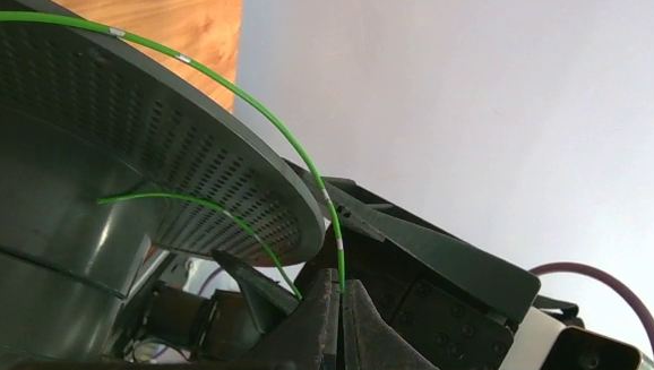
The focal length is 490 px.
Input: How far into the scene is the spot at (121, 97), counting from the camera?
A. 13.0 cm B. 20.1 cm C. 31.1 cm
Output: A
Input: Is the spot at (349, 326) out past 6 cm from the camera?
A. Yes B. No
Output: A
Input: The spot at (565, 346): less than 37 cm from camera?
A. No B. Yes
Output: B
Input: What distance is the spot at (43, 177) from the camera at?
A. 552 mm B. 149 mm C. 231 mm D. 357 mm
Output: B
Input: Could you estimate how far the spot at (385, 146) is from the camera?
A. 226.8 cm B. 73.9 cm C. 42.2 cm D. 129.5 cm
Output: B
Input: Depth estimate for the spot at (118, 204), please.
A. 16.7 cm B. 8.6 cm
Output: A
